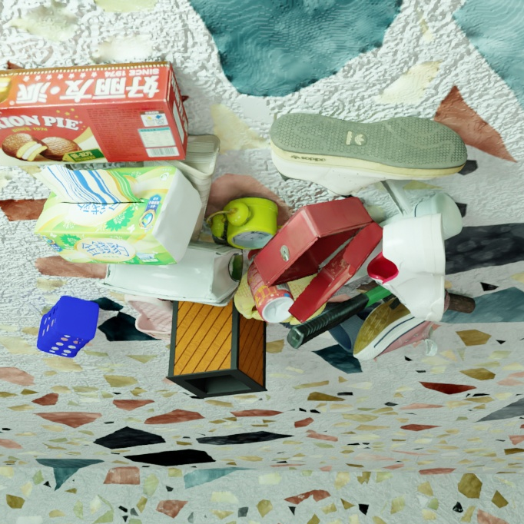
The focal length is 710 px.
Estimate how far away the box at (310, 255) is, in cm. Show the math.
Edges: (358, 198), (271, 285)
Real size across the view ≈ 18.2 cm
Apparent size = √((358 − 271)² + (285 − 198)²) = 123 px
Depth = focal length × real size / apparent size = 710 × 18.2 / 123 = 105.1 cm
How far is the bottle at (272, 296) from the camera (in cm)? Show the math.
Edges: (254, 250), (281, 323)
Real size across the view ≈ 12.5 cm
Apparent size = √((281 − 254)² + (323 − 250)²) = 78 px
Depth = focal length × real size / apparent size = 710 × 12.5 / 78 = 113.8 cm
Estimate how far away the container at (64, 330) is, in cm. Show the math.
Edges: (74, 297), (61, 356)
Real size across the view ≈ 11.9 cm
Apparent size = √((74 − 61)² + (356 − 297)²) = 60 px
Depth = focal length × real size / apparent size = 710 × 11.9 / 60 = 140.8 cm
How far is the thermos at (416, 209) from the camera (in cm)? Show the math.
Edges: (347, 283), (463, 223)
Real size across the view ≈ 20.0 cm
Apparent size = √((463 − 347)² + (283 − 223)²) = 131 px
Depth = focal length × real size / apparent size = 710 × 20.0 / 131 = 108.4 cm
